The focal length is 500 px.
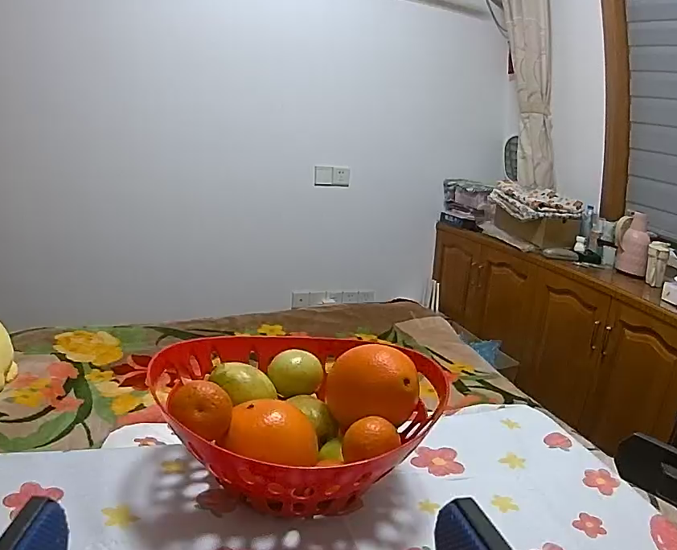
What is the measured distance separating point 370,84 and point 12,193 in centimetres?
170.2

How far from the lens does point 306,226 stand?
2.33 meters

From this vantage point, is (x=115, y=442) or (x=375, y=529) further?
(x=115, y=442)

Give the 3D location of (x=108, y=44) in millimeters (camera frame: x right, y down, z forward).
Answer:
(-917, -1039, 1802)

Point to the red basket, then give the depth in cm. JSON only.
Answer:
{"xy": [298, 499], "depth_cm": 32.3}

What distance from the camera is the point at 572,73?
2055 millimetres

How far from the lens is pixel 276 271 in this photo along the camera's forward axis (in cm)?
233.9

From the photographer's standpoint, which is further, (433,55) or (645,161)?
(433,55)

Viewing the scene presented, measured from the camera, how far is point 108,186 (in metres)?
1.96

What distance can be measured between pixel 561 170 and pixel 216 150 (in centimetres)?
161.6

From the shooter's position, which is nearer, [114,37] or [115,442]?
[115,442]

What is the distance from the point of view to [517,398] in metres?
1.20

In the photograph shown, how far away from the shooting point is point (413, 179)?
8.091ft

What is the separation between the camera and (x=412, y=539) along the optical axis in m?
0.35

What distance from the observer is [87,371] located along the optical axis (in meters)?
1.12

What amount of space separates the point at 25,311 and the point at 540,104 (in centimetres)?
260.8

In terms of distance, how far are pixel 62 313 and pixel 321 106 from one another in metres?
1.53

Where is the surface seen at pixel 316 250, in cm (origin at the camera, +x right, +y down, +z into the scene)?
(-10.4, -11.8, 238.0)
